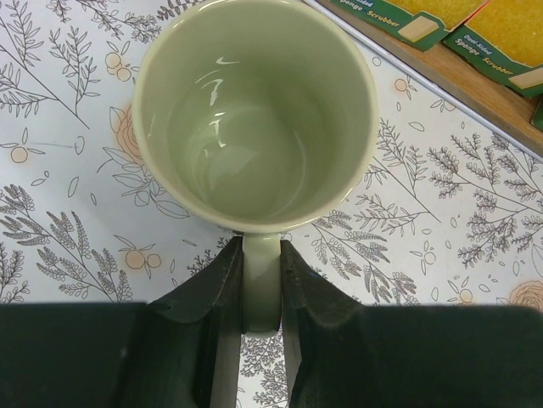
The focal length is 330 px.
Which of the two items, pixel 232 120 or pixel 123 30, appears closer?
pixel 232 120

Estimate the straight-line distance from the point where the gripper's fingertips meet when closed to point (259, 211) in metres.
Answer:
0.030

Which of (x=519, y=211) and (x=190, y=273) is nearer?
(x=190, y=273)

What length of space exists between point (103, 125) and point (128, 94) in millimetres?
24

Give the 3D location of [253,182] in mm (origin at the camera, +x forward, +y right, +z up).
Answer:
(179, -6, 13)

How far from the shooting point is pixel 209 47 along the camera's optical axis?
131mm

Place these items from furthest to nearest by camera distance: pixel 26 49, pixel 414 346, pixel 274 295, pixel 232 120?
pixel 26 49
pixel 232 120
pixel 274 295
pixel 414 346

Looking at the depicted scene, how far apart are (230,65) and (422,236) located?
0.162m

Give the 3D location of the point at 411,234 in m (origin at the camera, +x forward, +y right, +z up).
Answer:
(0.218, 0.096, -0.018)

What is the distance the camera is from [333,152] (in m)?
0.150

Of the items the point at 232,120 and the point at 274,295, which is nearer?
the point at 274,295

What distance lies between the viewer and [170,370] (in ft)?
0.140

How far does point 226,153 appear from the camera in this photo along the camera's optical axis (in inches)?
6.95

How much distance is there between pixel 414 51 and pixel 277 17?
0.128m

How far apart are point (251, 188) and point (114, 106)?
0.099 metres

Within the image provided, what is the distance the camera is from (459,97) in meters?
0.220

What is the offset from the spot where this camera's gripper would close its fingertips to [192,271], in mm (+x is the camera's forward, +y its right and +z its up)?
(52, -43, -21)

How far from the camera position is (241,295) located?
0.375 ft

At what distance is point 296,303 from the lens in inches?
3.08

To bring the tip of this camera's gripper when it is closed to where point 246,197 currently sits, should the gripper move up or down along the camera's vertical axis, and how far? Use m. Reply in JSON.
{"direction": "up", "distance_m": 0.023}

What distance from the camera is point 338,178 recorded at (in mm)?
133

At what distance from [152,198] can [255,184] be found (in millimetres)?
66

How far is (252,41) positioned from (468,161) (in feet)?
0.572

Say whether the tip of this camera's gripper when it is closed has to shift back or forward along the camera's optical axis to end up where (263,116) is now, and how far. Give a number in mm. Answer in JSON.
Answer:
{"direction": "forward", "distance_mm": 23}

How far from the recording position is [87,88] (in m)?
0.197

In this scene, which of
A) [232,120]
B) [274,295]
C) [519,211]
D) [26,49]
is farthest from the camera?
[519,211]

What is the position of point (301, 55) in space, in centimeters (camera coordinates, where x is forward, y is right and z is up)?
(13.6, 1.5, 6.2)
